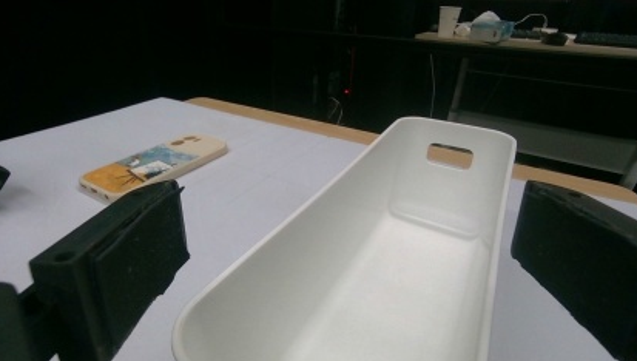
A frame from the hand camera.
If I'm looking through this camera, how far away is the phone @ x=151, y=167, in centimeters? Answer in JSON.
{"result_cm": 40.0}
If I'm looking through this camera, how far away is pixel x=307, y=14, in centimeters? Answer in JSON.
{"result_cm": 163.6}
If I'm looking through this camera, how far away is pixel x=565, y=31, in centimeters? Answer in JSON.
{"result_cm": 145.1}
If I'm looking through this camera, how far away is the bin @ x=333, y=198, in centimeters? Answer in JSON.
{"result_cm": 21.0}
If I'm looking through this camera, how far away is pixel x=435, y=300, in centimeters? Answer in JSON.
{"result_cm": 24.9}
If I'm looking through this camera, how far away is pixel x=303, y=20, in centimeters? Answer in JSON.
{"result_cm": 161.9}
